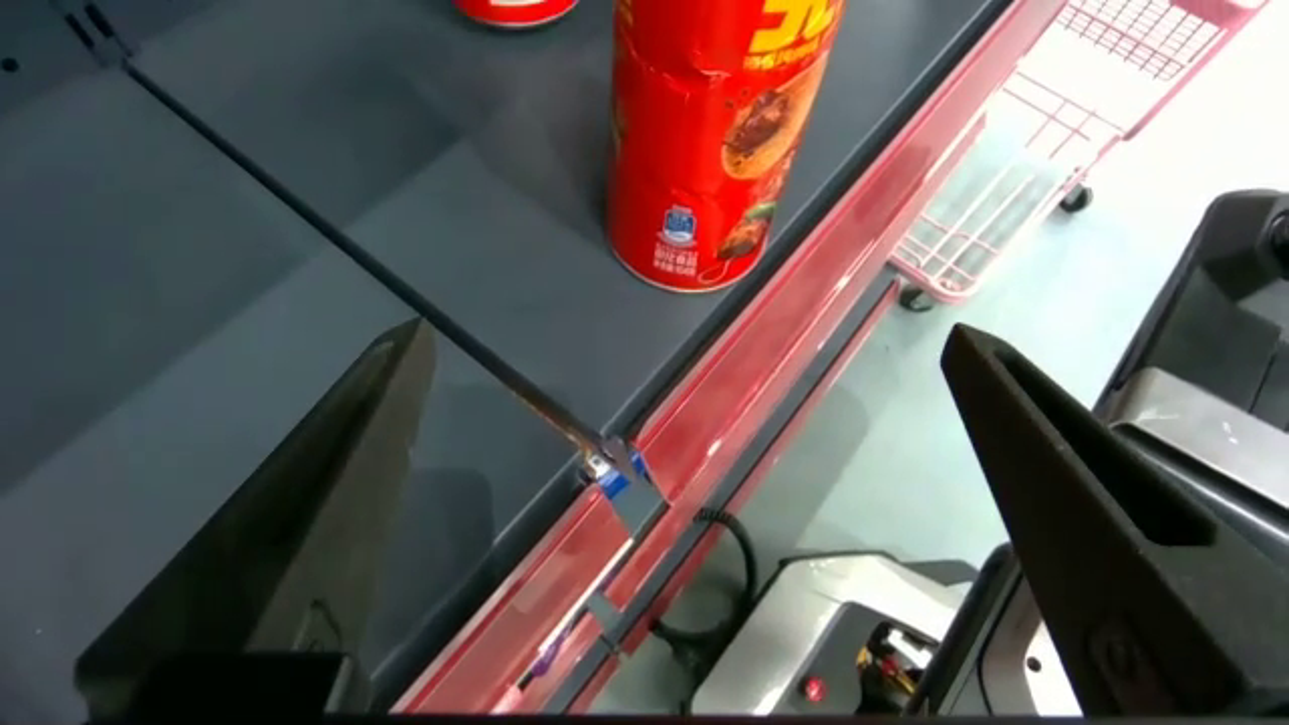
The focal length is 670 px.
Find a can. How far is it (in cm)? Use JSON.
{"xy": [718, 59], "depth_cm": 16.9}
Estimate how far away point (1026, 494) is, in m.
0.102
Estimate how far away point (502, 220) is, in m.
0.263
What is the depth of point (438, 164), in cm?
27.4
